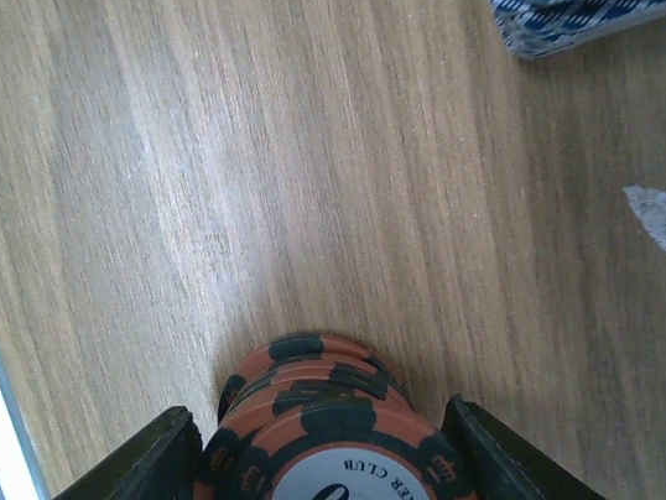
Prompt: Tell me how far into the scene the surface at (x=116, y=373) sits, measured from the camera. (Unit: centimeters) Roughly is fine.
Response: 11 centimeters.

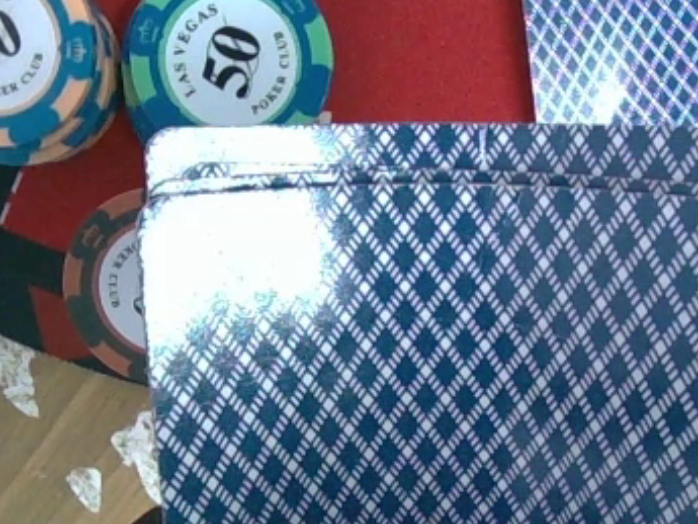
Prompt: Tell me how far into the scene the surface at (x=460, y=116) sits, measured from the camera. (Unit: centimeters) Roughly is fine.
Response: 17 centimeters.

